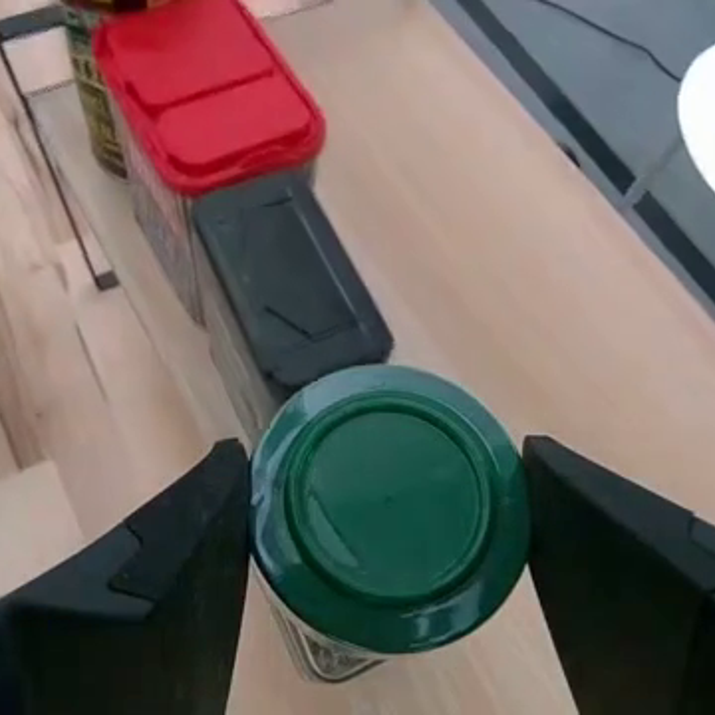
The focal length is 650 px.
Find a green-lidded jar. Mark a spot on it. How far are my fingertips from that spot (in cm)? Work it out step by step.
Where the fingertips would meet: at (391, 468), depth ≈ 10.9 cm
Green-lidded jar: at (388, 507), depth ≈ 9.7 cm
Forward = object depth − fingertip depth = 9.7 − 10.9 = -1.2 cm
Right of the fingertips ≈ -0.2 cm
Down from the fingertips ≈ 0.4 cm
Distance = √(forward² + right² + down²) = √((-1.2)² + (-0.2)² + 0.4²) = 1.3 cm
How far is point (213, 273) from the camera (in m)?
0.154
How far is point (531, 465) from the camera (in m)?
0.098
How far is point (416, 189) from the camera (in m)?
0.273
